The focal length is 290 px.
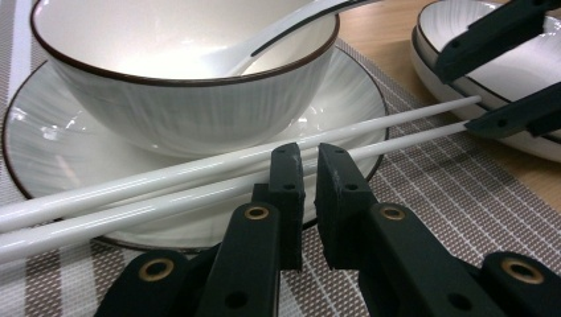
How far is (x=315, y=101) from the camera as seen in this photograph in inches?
7.33

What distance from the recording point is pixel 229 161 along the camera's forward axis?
9.7cm

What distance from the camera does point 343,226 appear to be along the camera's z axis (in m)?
0.075

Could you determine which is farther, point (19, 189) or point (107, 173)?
point (107, 173)

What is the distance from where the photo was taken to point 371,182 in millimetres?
157

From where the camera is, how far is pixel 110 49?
0.424 feet

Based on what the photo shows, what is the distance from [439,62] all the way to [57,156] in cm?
17.3

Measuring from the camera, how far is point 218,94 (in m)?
0.083

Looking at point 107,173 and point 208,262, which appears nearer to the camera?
point 208,262

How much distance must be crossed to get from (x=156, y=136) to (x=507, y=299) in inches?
3.93

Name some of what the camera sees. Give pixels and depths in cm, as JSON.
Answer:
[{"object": "saucer", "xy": [60, 159], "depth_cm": 12.7}]

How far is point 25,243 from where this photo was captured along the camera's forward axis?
0.228 feet

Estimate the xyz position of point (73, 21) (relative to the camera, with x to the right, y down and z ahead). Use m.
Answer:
(-0.083, -0.055, 0.115)

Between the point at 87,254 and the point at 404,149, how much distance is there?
173 mm

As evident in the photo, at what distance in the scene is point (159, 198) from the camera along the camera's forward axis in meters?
0.086

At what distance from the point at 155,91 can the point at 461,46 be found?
0.384 feet

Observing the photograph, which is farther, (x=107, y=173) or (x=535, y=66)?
(x=535, y=66)

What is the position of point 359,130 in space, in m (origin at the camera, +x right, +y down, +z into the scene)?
(0.034, -0.013, 0.124)
